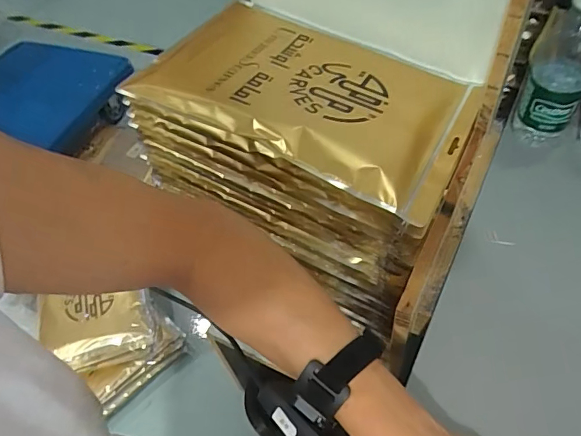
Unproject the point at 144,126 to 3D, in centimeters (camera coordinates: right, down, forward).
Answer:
(-16.8, -10.6, 54.5)

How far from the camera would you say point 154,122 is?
53.0 cm

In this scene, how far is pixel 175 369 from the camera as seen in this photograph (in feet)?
3.600

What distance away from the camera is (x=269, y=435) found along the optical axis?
874 millimetres

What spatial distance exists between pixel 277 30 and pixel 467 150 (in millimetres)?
278

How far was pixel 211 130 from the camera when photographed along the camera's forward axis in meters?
0.497

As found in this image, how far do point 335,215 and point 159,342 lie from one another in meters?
0.750

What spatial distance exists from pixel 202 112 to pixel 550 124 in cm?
38.0

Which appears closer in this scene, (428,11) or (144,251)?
(144,251)

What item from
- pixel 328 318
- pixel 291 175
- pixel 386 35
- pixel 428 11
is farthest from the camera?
pixel 386 35

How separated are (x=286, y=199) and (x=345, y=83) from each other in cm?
15.3

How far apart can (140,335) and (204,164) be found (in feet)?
2.137

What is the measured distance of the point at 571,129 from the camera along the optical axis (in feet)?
1.727

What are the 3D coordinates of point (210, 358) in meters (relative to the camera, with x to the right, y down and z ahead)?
(-0.193, 0.341, 1.090)

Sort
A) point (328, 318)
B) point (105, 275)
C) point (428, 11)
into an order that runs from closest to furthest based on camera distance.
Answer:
point (105, 275) → point (328, 318) → point (428, 11)

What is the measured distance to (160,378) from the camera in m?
1.095

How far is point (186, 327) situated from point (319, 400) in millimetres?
893

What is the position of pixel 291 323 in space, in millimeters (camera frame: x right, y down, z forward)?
(1, 76, 321)

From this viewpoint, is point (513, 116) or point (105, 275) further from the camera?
point (513, 116)

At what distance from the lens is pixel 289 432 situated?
13.19 inches

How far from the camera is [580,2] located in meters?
0.410

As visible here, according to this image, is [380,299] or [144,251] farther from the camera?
[380,299]

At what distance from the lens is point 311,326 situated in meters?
0.320
